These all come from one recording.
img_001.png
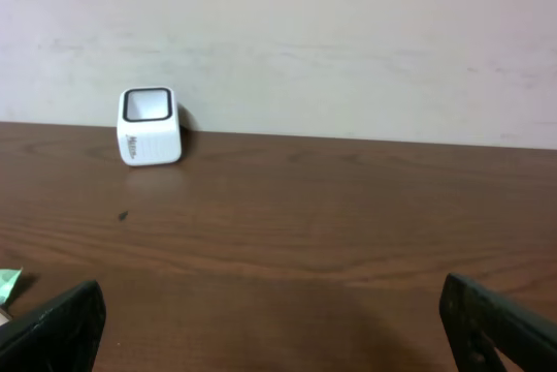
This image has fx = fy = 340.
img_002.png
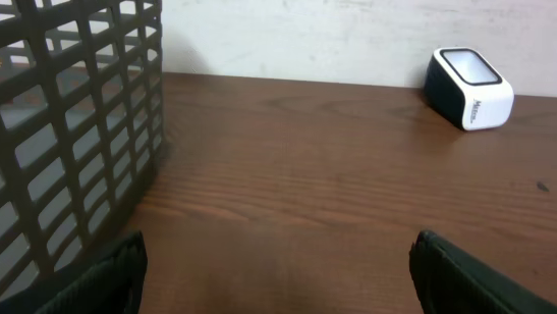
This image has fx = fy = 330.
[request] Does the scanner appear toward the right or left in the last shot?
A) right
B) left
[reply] A
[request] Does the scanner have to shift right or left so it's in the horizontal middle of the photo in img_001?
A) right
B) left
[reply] A
